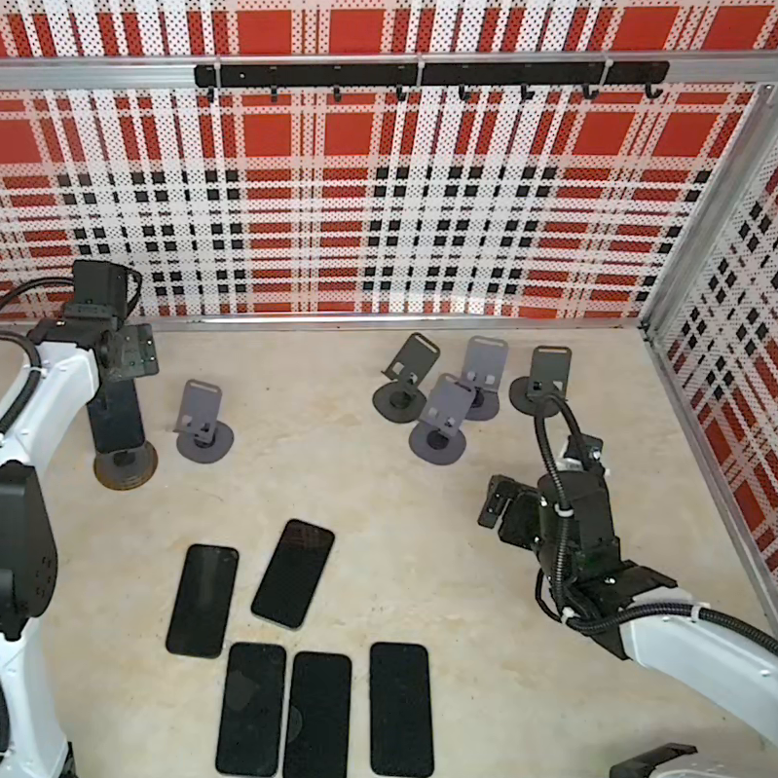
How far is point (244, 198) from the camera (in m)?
1.095
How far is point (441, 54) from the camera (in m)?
0.913
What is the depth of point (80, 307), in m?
0.764
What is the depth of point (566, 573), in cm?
67.4
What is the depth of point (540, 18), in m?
0.883
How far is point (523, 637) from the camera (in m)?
0.896
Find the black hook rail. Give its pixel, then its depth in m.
(461, 77), 0.899 m
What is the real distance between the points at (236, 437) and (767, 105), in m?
0.850
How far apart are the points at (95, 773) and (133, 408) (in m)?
0.447
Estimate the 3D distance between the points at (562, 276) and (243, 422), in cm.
60.0
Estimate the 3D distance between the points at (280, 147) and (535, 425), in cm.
56.3
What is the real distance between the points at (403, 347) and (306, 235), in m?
0.251
